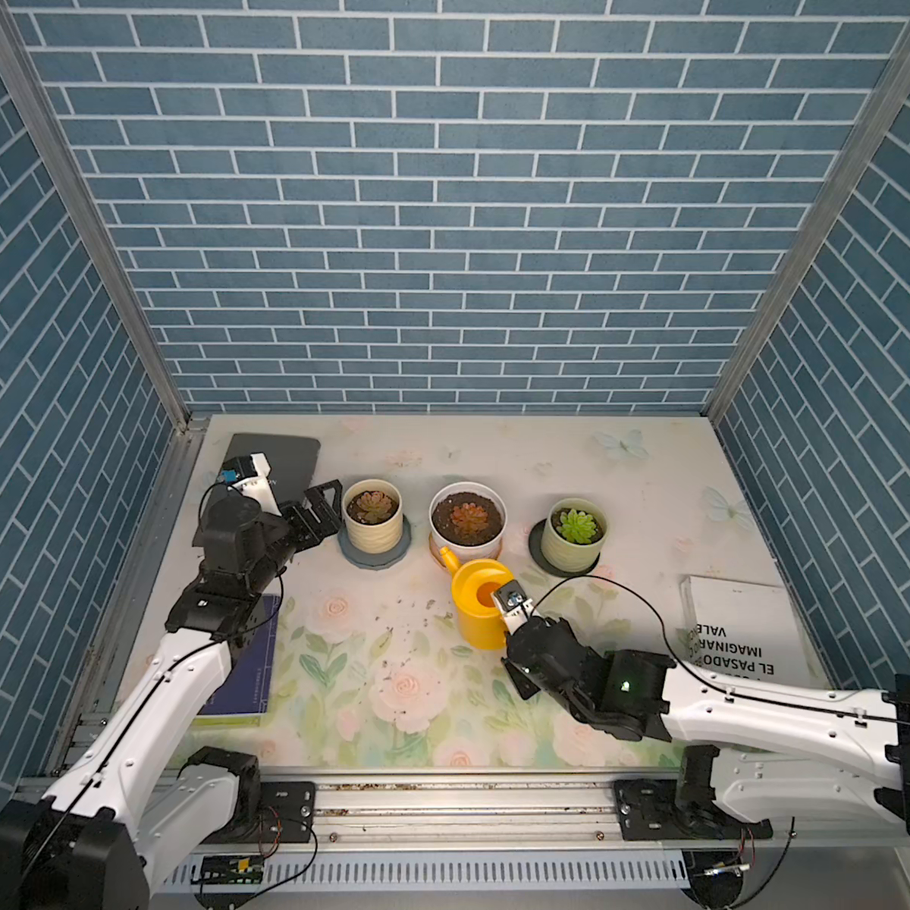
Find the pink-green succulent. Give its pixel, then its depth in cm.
(368, 506), 97.1 cm
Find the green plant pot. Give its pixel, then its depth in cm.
(574, 531), 94.0 cm
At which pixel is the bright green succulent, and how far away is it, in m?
(578, 526), 0.947 m
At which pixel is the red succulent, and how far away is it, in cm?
(470, 518), 93.5 cm
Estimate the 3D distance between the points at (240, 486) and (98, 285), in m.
0.557
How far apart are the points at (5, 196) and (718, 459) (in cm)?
131.3
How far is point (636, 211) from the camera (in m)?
0.922
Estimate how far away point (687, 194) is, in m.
0.905
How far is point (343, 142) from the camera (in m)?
0.842
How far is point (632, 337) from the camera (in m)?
1.124
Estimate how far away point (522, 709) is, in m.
0.842
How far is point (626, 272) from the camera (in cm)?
101.0
